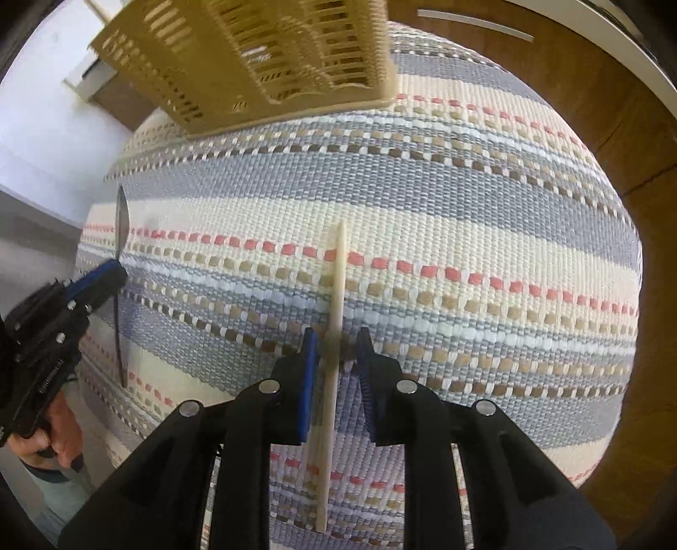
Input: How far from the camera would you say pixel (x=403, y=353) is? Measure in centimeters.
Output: about 11.6 cm
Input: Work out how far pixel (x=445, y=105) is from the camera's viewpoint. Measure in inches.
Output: about 5.2 in
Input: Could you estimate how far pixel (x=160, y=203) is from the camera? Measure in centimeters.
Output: about 17.2 cm
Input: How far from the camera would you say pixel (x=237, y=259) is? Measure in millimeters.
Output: about 144 mm
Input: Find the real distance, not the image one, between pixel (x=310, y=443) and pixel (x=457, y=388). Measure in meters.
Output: about 0.080 m
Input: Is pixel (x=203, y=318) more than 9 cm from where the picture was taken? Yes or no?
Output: yes
